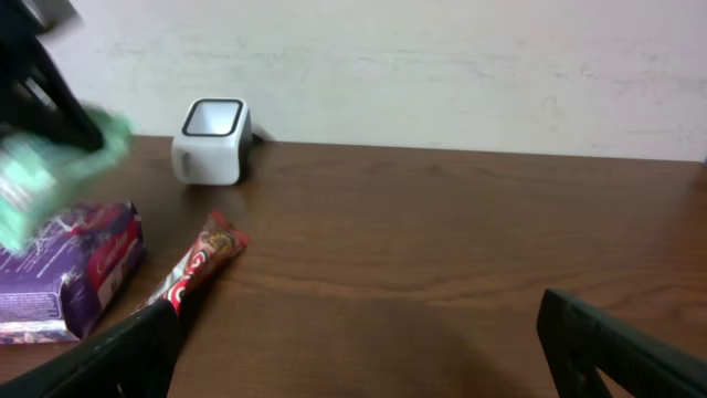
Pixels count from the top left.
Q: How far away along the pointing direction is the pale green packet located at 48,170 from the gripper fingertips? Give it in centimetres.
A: 15.4 cm
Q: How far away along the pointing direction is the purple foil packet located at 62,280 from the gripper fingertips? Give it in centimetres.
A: 13.5 cm
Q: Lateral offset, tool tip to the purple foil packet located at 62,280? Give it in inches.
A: 8.2 in to the left
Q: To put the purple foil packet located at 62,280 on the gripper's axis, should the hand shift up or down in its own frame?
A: down
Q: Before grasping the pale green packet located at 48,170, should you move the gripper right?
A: no
